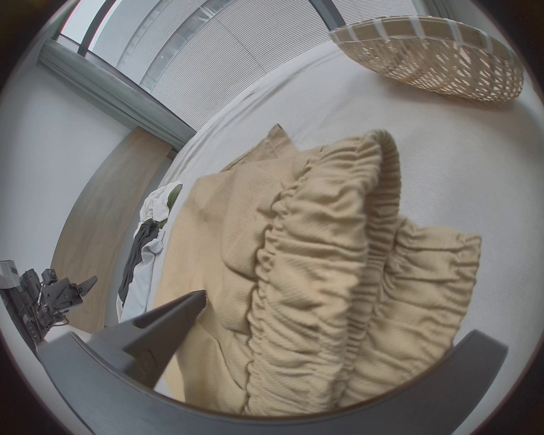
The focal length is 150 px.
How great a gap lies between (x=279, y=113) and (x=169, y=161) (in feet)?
4.43

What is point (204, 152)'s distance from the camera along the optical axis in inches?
16.67

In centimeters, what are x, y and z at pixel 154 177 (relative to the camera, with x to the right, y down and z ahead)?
(-94.2, -32.6, 96.8)

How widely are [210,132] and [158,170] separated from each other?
87.2 cm

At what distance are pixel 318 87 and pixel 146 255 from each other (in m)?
0.55

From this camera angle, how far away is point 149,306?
0.818 ft

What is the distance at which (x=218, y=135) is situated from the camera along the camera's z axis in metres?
0.41

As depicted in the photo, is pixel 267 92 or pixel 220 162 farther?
pixel 267 92

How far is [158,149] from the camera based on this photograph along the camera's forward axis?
0.99 metres

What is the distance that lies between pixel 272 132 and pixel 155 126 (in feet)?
4.46

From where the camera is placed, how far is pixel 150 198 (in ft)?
1.56

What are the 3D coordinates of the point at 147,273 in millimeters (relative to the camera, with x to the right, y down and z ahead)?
(-331, 147, 303)

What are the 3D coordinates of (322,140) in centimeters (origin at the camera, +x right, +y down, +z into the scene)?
(4.9, -7.6, 13.0)

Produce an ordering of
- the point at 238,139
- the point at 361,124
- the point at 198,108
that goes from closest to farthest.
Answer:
the point at 361,124, the point at 238,139, the point at 198,108

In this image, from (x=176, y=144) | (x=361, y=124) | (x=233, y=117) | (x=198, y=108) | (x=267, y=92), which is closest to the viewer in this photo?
(x=361, y=124)

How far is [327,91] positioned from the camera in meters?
0.17

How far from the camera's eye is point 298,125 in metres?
0.17

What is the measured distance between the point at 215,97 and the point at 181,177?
87.3 cm

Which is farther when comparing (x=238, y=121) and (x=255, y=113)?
(x=238, y=121)

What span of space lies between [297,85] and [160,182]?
123.0 centimetres

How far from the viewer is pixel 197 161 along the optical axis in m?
0.44

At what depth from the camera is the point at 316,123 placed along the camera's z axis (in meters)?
0.15
